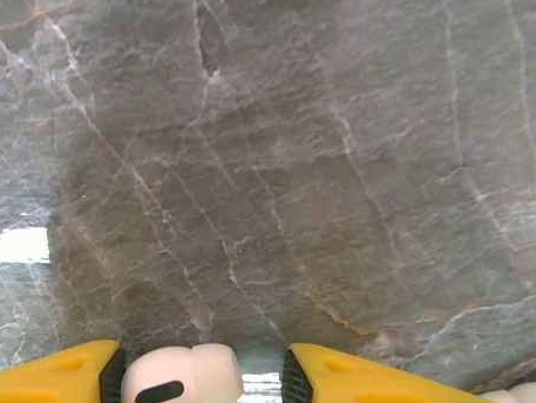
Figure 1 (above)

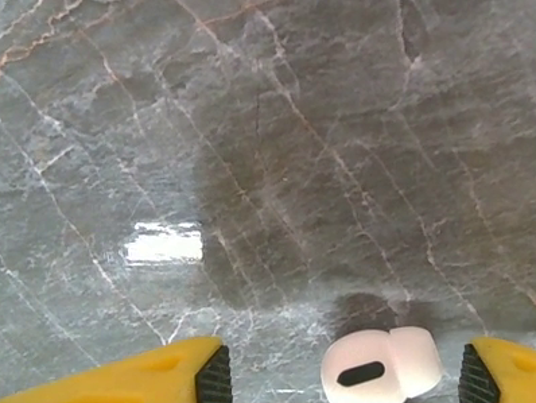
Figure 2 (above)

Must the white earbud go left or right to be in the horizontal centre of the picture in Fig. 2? Left.
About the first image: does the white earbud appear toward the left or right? Left.
